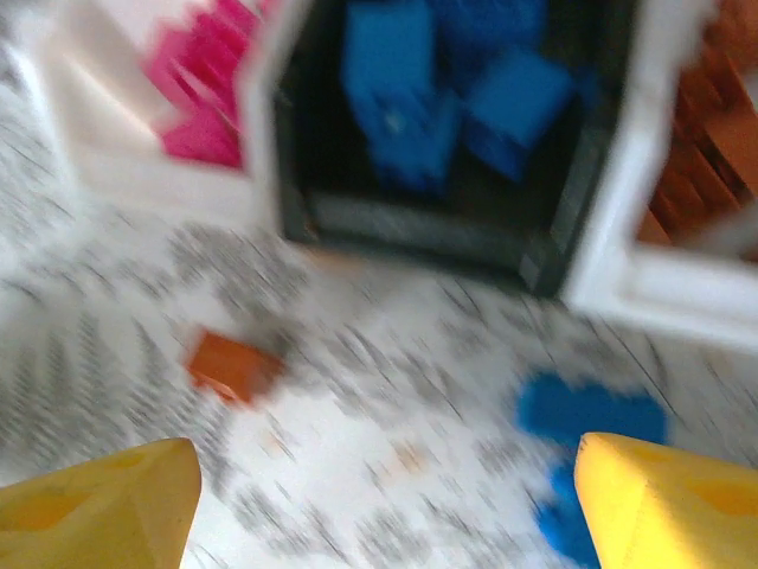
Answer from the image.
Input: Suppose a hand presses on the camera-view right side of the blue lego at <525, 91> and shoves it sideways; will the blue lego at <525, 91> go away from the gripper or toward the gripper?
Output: toward the gripper
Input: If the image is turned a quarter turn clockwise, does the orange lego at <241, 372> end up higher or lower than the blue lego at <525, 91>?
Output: higher
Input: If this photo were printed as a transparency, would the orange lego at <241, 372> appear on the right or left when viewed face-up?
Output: left
